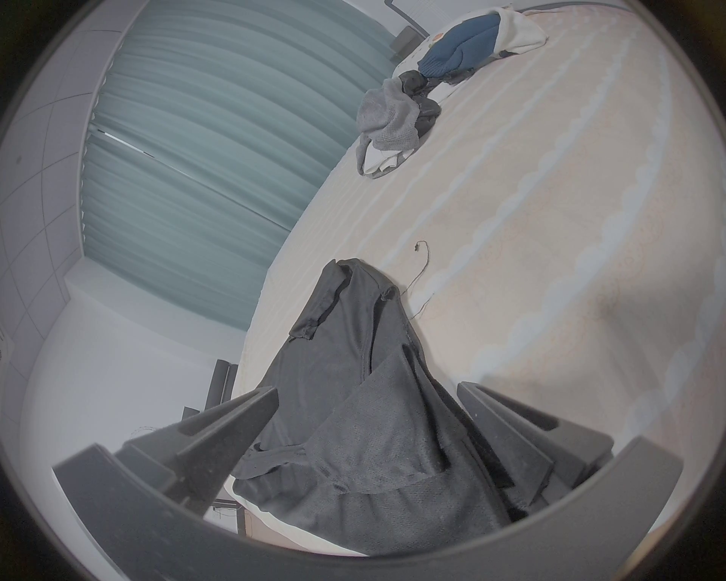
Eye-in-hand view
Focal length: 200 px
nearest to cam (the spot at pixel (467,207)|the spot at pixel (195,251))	The spot at pixel (467,207).
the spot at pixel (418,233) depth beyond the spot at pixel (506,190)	72 mm.
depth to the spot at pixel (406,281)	188 mm.
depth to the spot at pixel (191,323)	1850 mm.
